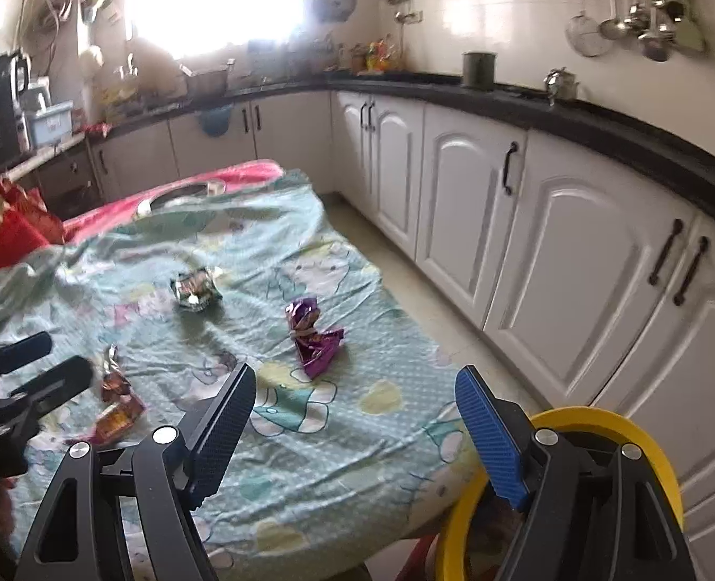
**Tell me the distance from the camera to the spot at pixel (x=464, y=256).**
about 911 millimeters

**How much is the distance from the spot at pixel (x=169, y=68) to the spot at pixel (x=464, y=256)?**
about 1965 millimeters

**What's the range from the camera to the spot at pixel (x=451, y=70)?**
about 1334 millimeters

**Estimate how far from the lens the spot at pixel (x=131, y=405) is.**
about 215 millimeters

**Find the distance between the spot at pixel (x=185, y=385) and the camera.**
about 245 millimeters

